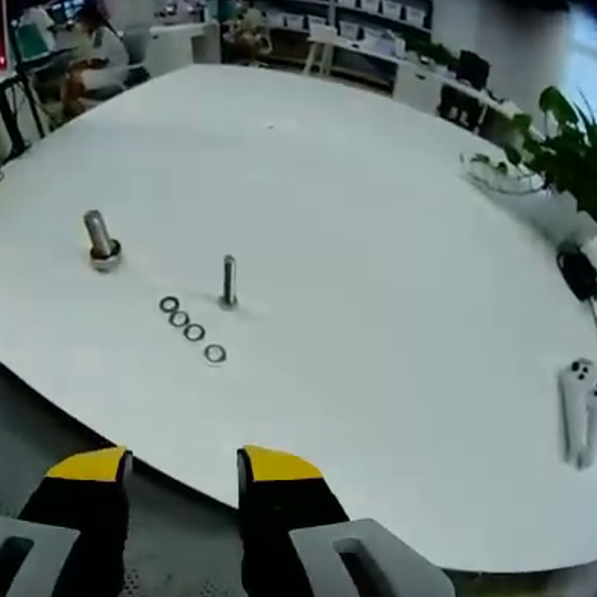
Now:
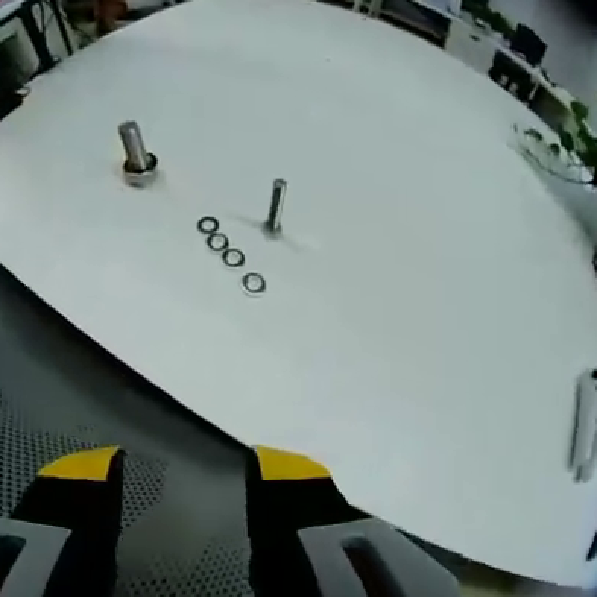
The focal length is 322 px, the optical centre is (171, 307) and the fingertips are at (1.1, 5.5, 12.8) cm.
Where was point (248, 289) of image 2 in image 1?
[209, 360]
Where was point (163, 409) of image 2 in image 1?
[152, 483]
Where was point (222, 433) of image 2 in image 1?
[210, 499]
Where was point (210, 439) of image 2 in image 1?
[200, 508]
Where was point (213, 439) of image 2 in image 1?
[203, 508]
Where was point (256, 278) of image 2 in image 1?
[217, 349]
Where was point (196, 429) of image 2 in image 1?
[186, 499]
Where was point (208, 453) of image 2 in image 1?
[199, 519]
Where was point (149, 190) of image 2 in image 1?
[114, 274]
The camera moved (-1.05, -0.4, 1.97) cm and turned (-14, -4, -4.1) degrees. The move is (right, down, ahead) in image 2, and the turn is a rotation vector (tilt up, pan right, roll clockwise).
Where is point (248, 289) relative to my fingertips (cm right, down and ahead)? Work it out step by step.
In image 1: (209, 360)
Lens distortion: small
With the camera's turn undone = (209, 360) rotated by (14, 4, 4.1) degrees = (230, 284)
Disparity in x = 230 - 248 = -18 px
Pixels from centre = 230 - 171 = 59 px
Depth = (focal length * move right - pixels from centre * move ahead) / disparity = (322 * (-1.05) - 59 * 1.97) / (-18) = (-338.1 - 116.23) / (-18) = -454.33 / (-18) = 25.2 cm
Right of the camera ~ 6.2 cm
Down from the camera ~ -1.5 cm
From the fingertips = (right, down, depth) - fingertips = (6.2, -1.5, 25.2) - (1.1, 5.5, 12.8) = (5.1, -7.0, 12.4) cm
Between the fingers? no
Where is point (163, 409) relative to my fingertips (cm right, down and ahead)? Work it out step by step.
In image 1: (152, 483)
Lens distortion: too large to triangulate
Estimated depth ~ 22.4 cm
Right of the camera ~ -0.6 cm
Down from the camera ~ 7.3 cm
From the fingertips = (right, down, depth) - fingertips = (-0.6, 7.3, 22.4) - (1.1, 5.5, 12.8) = (-1.7, 1.8, 9.6) cm
Between the fingers? no
